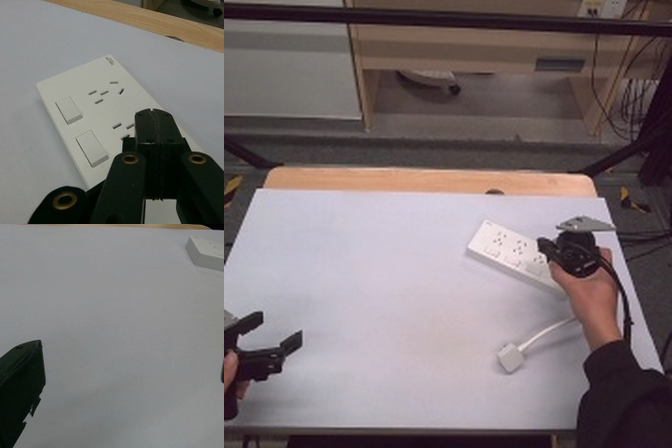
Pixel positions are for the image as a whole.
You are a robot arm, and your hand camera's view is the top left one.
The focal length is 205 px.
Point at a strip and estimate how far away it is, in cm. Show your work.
Location: (90, 108)
Edges: (61, 137), (146, 92)
Size in the image = √((146 - 61)² + (137 - 92)²) = 96 px
Real size ≈ 8.3 cm
Depth = focal length × real size / size in the image = 205 × 8.3 / 96 = 17.7 cm
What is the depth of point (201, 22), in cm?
150.9
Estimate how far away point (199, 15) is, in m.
1.568
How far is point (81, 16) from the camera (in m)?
0.320
